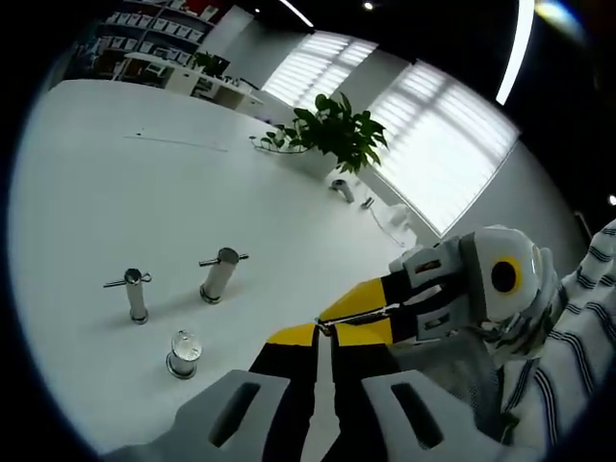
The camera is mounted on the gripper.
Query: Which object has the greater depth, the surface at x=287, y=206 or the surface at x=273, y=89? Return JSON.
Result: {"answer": "surface at x=273, y=89"}
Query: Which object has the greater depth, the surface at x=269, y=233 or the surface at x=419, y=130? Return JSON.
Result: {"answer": "surface at x=419, y=130"}
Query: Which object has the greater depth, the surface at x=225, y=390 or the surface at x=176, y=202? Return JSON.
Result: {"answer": "surface at x=176, y=202"}
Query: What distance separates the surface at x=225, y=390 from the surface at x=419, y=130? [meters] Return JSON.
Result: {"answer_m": 2.660}
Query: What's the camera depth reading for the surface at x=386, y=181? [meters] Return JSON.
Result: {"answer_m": 2.256}
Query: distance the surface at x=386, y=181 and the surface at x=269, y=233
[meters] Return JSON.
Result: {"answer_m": 2.192}
